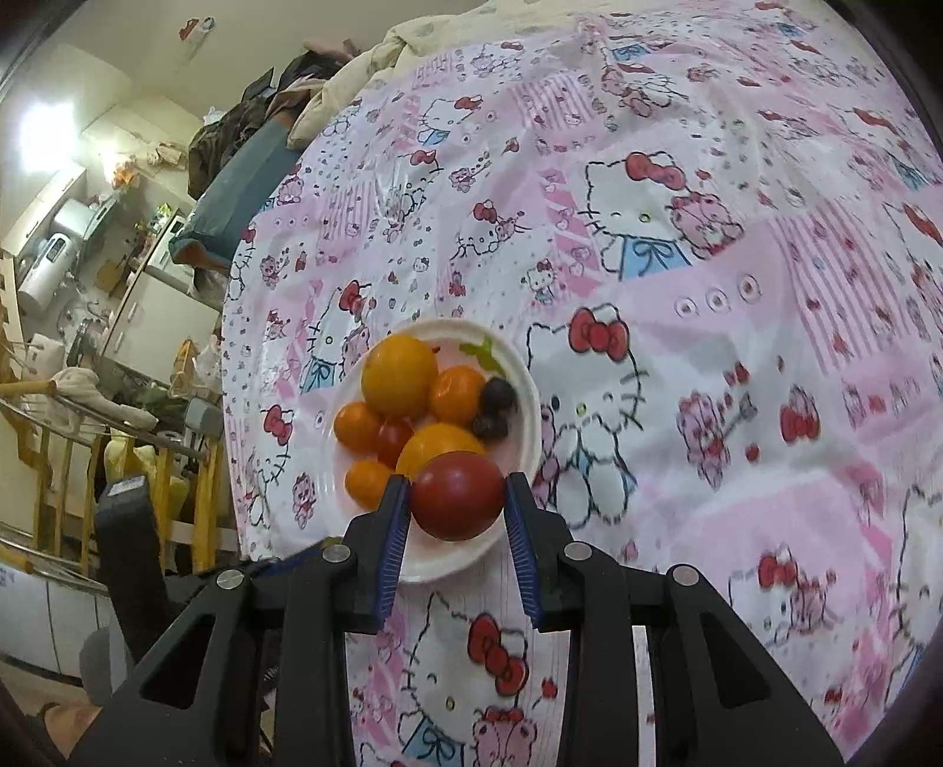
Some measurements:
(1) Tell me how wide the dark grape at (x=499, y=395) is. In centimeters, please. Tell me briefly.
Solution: The physical width of the dark grape at (x=499, y=395) comes out to 2.3 centimeters.
